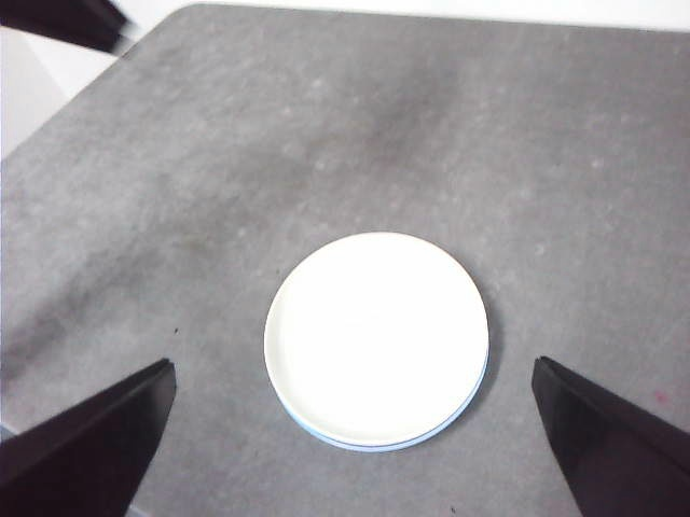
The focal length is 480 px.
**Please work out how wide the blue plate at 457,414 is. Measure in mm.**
207 millimetres

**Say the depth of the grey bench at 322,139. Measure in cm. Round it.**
65 centimetres

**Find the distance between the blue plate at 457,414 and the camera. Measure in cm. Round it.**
40 centimetres

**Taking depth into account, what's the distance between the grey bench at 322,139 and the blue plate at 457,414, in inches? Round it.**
16 inches

